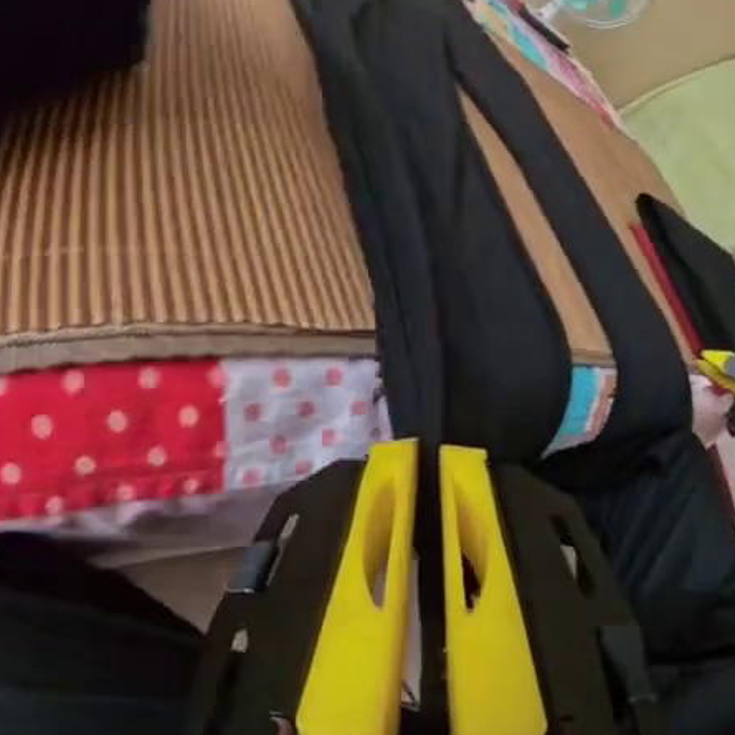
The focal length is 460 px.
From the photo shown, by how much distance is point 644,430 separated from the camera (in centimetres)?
50.9

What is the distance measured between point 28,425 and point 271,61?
330mm

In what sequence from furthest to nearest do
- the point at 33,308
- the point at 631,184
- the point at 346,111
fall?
the point at 631,184, the point at 346,111, the point at 33,308

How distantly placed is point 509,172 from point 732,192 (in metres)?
1.875

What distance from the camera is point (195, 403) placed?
0.207 metres

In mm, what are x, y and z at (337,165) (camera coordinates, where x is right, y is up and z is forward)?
(-24, 143, 321)

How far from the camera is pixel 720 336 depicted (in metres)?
0.631

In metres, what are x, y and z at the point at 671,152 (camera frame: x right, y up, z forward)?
(1.331, 1.057, 1.759)

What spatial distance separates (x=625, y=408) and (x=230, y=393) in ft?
1.436

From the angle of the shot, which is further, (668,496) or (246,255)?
(668,496)

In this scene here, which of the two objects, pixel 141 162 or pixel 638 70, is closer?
pixel 141 162

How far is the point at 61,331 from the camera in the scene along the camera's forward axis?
0.176 metres

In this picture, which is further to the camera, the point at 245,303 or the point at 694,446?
the point at 694,446

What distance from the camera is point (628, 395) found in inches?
18.44

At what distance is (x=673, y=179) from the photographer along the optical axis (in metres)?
1.767

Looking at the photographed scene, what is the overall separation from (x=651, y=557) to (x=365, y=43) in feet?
2.274

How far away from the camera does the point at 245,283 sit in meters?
0.235

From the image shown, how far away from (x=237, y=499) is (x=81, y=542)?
0.089m

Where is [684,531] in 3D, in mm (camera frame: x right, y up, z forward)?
(426, -207, 503)

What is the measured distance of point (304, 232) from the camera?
0.274 metres

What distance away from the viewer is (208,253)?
0.760 ft

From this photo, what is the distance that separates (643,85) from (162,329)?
7.933 feet

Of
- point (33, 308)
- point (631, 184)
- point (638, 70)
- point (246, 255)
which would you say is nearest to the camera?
point (33, 308)
